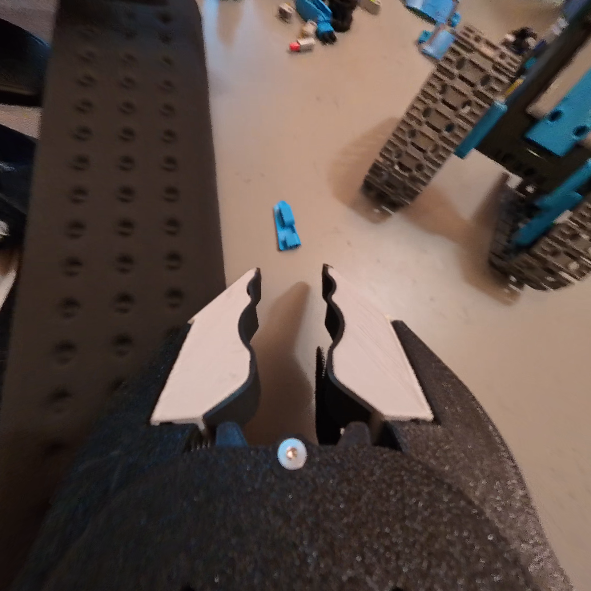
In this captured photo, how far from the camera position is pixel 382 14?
267 millimetres

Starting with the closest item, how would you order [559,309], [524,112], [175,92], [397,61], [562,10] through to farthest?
[524,112], [175,92], [559,309], [397,61], [562,10]

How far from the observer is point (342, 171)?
200 millimetres

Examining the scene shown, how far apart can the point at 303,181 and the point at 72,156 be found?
0.143m

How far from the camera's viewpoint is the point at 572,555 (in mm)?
147

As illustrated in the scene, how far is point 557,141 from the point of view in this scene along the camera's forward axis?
13.9 cm

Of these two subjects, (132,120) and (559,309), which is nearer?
(132,120)

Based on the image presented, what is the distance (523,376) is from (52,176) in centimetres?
32.3

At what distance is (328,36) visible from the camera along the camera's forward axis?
236mm

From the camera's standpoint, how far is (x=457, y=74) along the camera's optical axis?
0.136 m

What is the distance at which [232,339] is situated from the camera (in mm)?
85

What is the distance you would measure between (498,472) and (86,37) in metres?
0.302

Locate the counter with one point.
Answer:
(367, 287)

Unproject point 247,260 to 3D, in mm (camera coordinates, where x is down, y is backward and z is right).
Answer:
(-23, -165, -32)

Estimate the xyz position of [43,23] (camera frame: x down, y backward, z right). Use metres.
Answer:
(-0.247, -0.225, -0.229)

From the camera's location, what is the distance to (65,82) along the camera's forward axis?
0.509ft

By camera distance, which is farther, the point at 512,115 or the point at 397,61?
the point at 397,61

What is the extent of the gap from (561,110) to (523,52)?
0.191 meters
